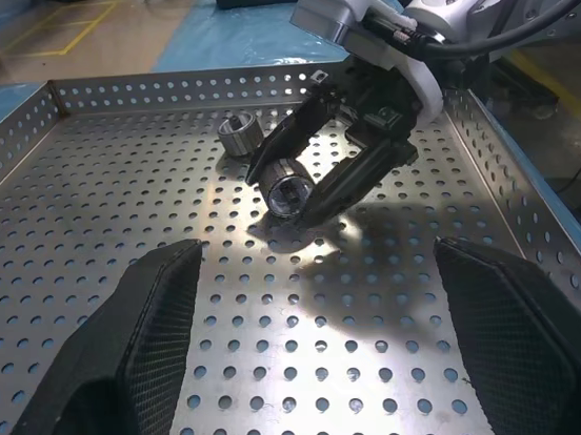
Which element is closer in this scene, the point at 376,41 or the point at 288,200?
the point at 376,41

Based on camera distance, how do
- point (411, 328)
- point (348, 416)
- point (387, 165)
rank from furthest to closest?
point (387, 165), point (411, 328), point (348, 416)

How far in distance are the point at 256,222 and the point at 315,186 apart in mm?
46

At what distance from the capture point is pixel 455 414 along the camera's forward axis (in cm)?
17.4

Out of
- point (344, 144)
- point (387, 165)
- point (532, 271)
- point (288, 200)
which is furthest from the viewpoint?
point (344, 144)

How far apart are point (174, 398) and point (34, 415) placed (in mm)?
29

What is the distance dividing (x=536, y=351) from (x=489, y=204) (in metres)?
0.23

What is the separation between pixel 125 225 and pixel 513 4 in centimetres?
27.7

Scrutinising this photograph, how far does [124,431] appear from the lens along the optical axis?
61 mm

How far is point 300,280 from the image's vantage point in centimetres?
23.6

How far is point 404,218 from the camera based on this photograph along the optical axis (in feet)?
0.89

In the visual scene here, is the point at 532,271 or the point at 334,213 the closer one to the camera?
the point at 532,271

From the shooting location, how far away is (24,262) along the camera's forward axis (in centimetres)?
26.3

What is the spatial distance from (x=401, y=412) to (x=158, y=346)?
5.55 inches

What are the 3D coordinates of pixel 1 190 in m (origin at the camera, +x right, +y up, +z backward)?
(-0.239, 0.022, -0.329)

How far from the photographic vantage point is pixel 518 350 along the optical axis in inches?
2.81

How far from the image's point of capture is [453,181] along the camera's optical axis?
0.30 m

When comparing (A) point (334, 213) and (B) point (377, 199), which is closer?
(A) point (334, 213)

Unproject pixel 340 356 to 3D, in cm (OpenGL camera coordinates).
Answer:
(2.4, -6.7, -19.8)

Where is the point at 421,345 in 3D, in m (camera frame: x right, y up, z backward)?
(0.062, -0.061, -0.199)

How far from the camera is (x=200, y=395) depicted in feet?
0.61

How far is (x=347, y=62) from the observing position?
10.29 inches

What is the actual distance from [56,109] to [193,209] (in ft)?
0.78
